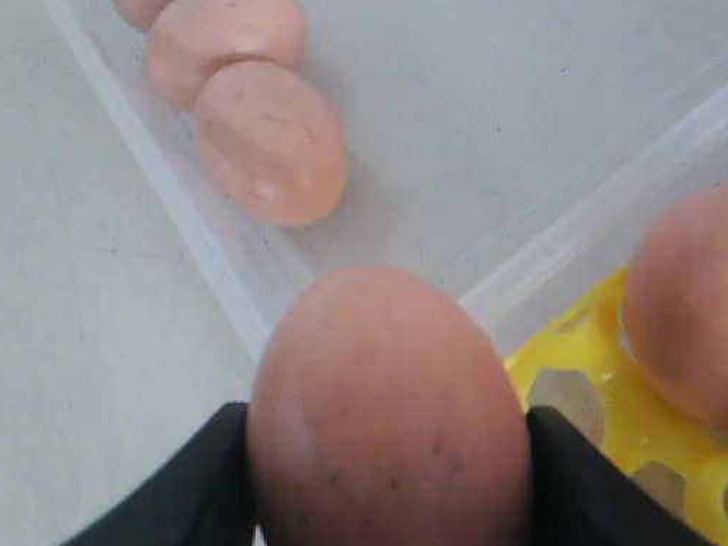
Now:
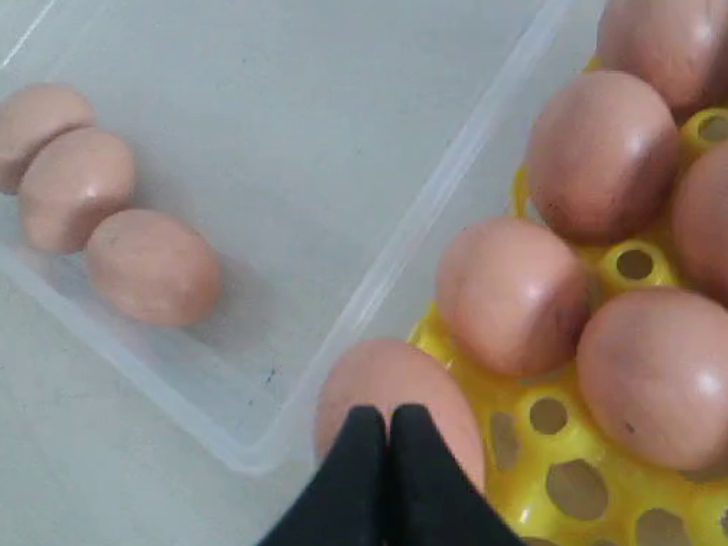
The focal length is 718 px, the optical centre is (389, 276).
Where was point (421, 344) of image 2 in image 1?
[577, 333]
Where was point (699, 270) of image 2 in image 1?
out of view
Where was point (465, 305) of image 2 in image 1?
[681, 301]
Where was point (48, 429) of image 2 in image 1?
[96, 282]
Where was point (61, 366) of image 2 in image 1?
[131, 217]
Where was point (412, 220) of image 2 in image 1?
[592, 171]
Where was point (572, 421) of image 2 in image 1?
out of view
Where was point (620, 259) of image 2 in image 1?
out of view
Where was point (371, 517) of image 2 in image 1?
on the gripper
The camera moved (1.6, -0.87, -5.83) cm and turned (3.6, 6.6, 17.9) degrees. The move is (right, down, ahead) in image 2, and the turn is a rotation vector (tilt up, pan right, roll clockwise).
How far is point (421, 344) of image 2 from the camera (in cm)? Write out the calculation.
In image 1: (577, 333)
Lens distortion: small
Without the rotation = (577, 333) rotated by (-3.6, -6.6, -17.9) degrees = (508, 329)
Disparity in x = 508 - 421 = 87 px
Pixels from centre = 508 - 389 = 119 px
Depth = (focal length * move right - pixels from centre * move ahead) / disparity = (718 * 1.6 - 119 * (-5.83)) / 87 = (1148.8 - (-693.77)) / 87 = 1842.57 / 87 = 21.2 cm
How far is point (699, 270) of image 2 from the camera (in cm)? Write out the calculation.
In image 1: out of view, so can't triangulate
Estimated depth ~ 19.2 cm
